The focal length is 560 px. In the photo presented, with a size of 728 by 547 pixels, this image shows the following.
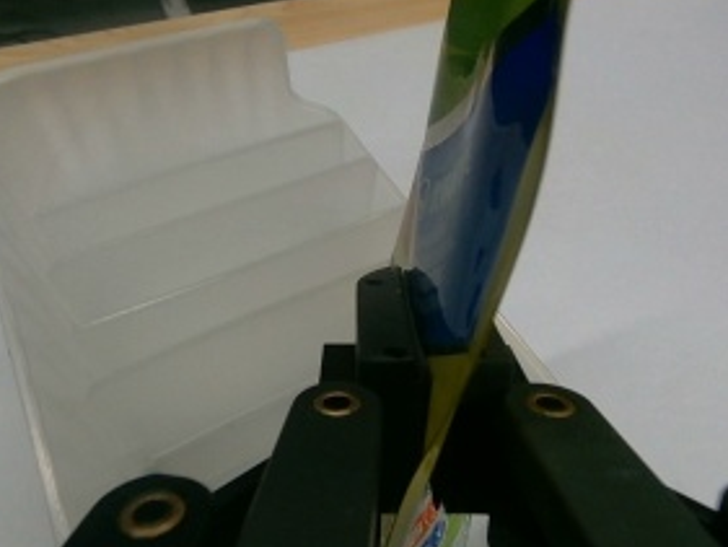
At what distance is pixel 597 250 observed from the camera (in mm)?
295

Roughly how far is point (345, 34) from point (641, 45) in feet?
0.721

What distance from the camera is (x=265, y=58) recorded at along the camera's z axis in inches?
9.36

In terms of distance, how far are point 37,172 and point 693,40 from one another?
457 mm

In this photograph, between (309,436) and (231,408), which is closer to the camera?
(309,436)

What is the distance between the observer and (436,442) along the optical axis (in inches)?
3.10

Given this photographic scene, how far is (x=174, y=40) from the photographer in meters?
0.215

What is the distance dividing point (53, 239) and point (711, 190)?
0.343 meters

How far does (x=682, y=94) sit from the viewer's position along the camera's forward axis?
0.387 m

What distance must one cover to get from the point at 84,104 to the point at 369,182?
0.115 metres

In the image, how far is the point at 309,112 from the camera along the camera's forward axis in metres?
0.263

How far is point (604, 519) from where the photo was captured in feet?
0.174

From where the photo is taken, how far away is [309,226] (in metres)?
0.240

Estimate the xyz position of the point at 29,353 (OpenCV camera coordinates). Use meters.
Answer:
(-0.082, 0.020, 0.135)

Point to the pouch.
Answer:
(485, 167)

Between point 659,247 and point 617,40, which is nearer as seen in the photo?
point 659,247

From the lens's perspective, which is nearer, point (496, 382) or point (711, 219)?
point (496, 382)

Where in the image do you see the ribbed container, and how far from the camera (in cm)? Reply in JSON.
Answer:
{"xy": [182, 232], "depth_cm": 21.9}

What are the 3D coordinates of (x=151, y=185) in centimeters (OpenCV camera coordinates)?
(-8.1, -3.4, 21.4)
